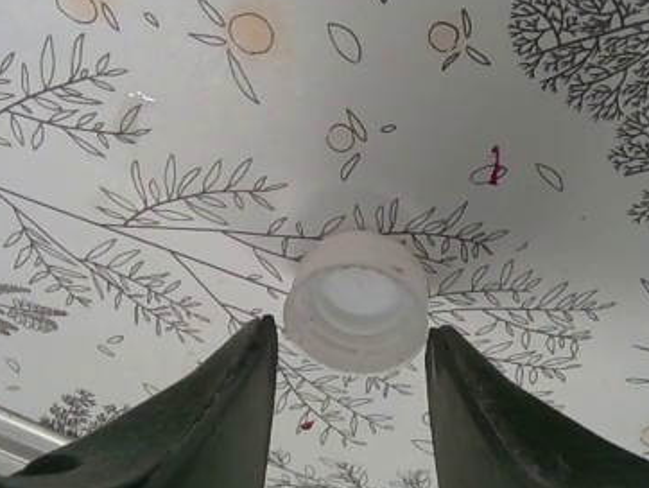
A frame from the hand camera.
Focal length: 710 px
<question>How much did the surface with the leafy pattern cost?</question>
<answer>I can't tell from the photo</answer>
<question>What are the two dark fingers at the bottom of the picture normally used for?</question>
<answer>Gripping and picking things up</answer>
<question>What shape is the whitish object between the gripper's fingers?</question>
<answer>Round, like a short cylinder</answer>
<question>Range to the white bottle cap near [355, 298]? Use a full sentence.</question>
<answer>Seen from the camera, the white bottle cap near [355, 298] lies at a depth of 15.0 cm.</answer>
